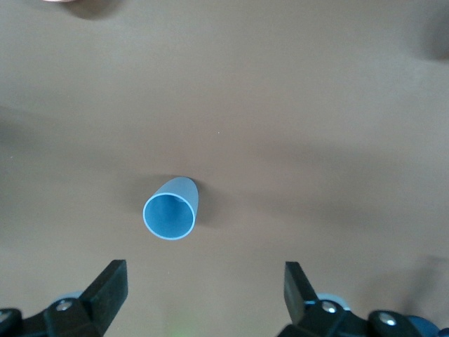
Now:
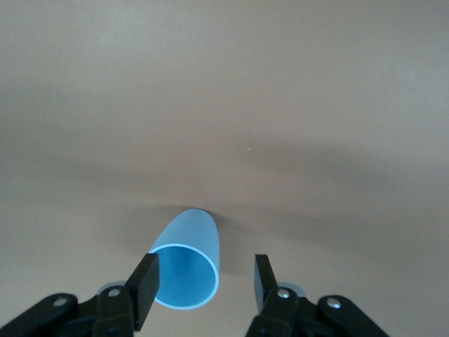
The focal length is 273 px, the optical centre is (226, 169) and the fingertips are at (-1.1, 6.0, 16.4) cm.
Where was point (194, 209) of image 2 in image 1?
[182, 177]
